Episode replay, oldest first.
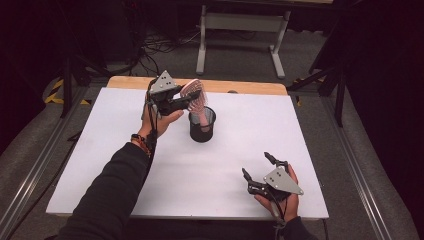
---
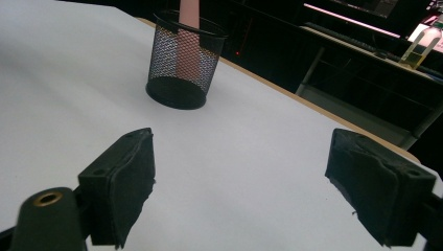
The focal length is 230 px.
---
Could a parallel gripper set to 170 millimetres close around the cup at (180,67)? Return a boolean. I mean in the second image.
True
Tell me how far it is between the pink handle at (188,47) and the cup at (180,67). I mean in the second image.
25 millimetres.
